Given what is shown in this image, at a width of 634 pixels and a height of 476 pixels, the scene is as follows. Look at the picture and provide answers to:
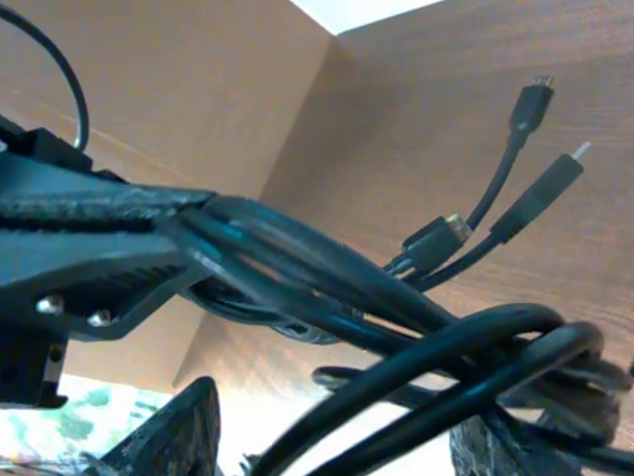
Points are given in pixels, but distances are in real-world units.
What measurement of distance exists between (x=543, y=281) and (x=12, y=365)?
41.6cm

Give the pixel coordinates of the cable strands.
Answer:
[461, 359]

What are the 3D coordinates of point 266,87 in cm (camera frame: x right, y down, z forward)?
(-10.0, -30.4, 97.5)

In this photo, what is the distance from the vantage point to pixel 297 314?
0.10m

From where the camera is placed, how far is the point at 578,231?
1.407 ft

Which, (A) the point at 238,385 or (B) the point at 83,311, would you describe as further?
(A) the point at 238,385

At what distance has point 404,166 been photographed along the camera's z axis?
67.0 centimetres

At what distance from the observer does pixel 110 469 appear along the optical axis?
63mm

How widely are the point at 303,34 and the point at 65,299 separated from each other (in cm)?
95.1

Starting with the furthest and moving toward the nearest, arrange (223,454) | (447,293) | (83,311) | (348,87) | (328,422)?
(348,87)
(223,454)
(447,293)
(83,311)
(328,422)

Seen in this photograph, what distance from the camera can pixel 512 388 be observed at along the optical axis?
0.08m

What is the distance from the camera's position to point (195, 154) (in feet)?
3.05

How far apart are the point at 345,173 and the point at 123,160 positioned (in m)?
0.40

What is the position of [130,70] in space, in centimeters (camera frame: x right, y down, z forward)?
(-32.3, -29.2, 84.6)

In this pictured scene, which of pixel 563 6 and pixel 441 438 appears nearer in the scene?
pixel 441 438

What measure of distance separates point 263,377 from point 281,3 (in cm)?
72.3

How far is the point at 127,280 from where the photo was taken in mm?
162

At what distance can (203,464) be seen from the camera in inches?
3.33
